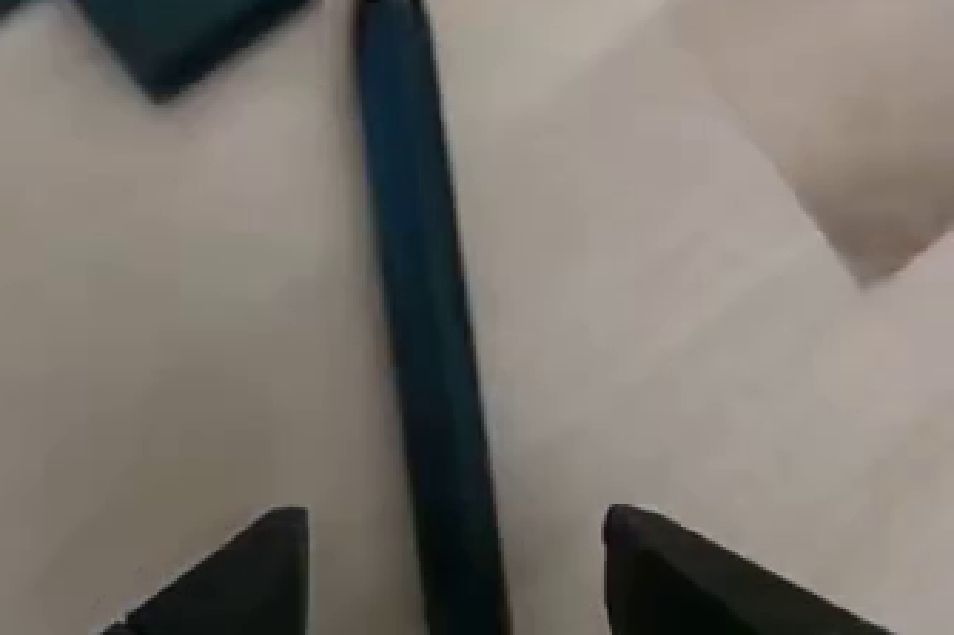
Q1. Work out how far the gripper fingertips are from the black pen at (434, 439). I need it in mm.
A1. 12 mm

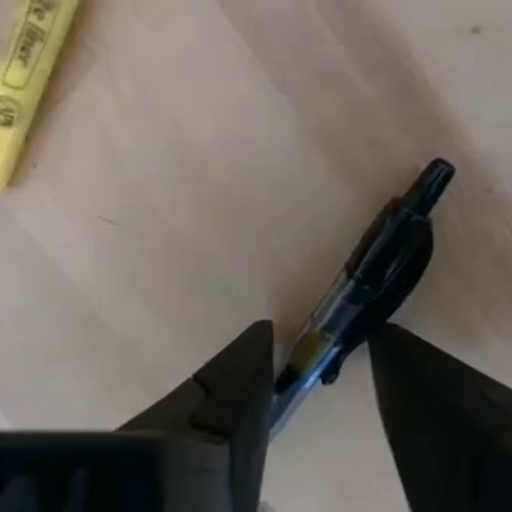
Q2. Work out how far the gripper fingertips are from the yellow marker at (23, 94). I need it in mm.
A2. 85 mm

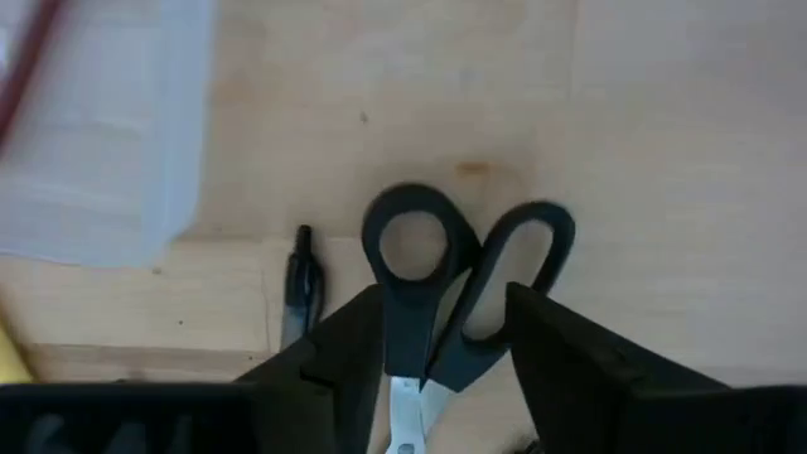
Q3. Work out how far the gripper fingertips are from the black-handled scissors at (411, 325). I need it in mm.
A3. 34 mm

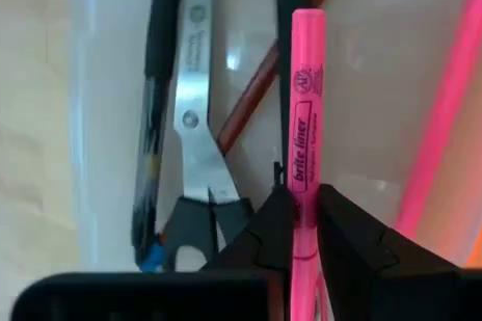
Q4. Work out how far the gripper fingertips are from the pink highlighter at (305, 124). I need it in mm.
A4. 28 mm

